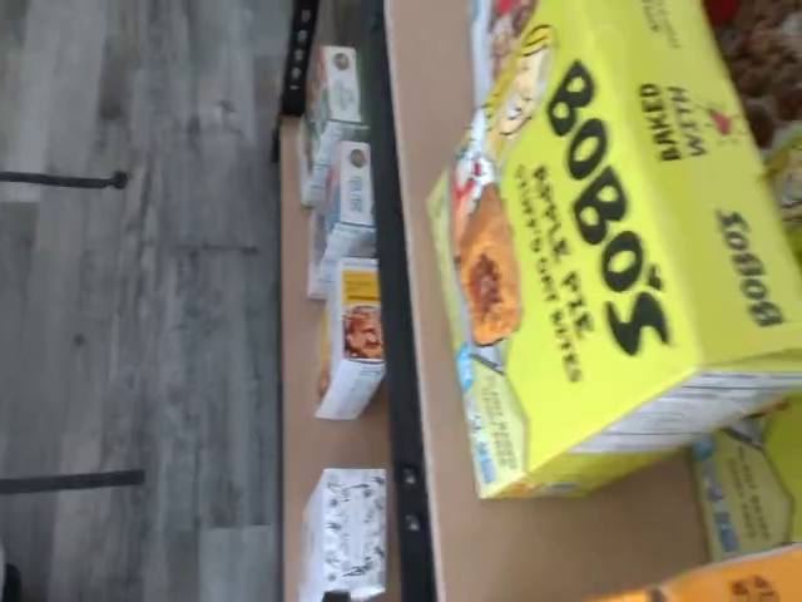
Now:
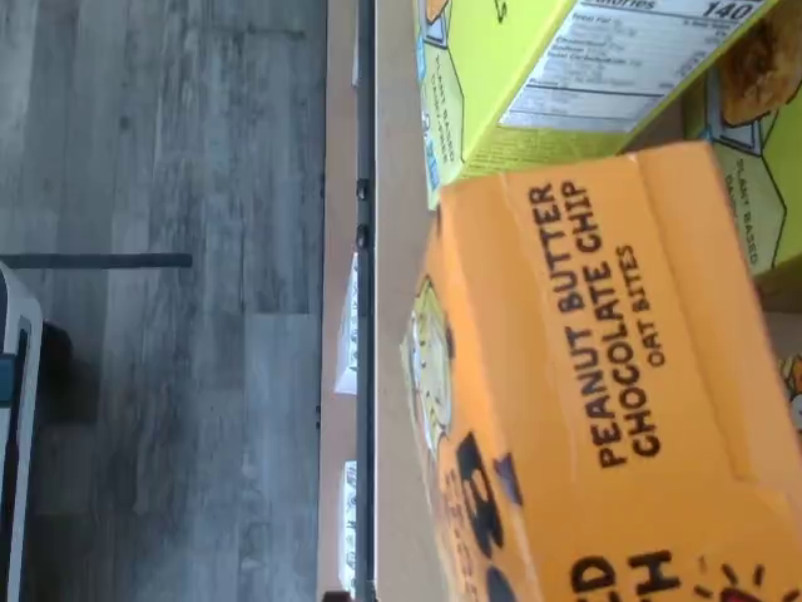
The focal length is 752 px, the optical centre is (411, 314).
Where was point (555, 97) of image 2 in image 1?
[621, 438]
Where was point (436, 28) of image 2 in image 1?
[488, 353]
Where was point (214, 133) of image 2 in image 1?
[170, 346]
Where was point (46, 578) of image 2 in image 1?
out of view
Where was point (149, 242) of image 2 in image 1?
[101, 460]
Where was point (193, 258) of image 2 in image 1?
[146, 475]
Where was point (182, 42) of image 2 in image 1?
[138, 260]
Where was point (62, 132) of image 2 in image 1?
[13, 351]
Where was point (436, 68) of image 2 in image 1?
[489, 384]
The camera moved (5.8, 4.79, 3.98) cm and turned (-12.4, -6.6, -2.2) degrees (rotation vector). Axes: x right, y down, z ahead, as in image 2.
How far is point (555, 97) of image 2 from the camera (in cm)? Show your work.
Same point in image 1: (621, 438)
Lens distortion: small
Corrected for the turn = (621, 438) rotated by (12.4, 6.6, 2.2) degrees = (713, 285)
Parallax in y = 285 - 97 = 188 px
Pixels from centre = 285 - 314 = -29 px
Depth = (focal length * move down - pixels from centre * move ahead) / parallax = (752 * 4.79 - (-29) * 3.98) / 188 = (3602.08 - (-115.42)) / 188 = 3717.5 / 188 = 19.8 cm
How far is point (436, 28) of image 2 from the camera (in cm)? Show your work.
Same point in image 1: (488, 353)
Lens distortion: small
Corrected for the turn = (488, 353) rotated by (12.4, 6.6, 2.2) degrees = (580, 193)
Parallax in y = 193 - 28 = 165 px
Pixels from centre = 193 - 314 = -121 px
Depth = (focal length * move down - pixels from centre * move ahead) / parallax = (752 * 4.79 - (-121) * 3.98) / 165 = (3602.08 - (-481.58)) / 165 = 4083.66 / 165 = 24.7 cm
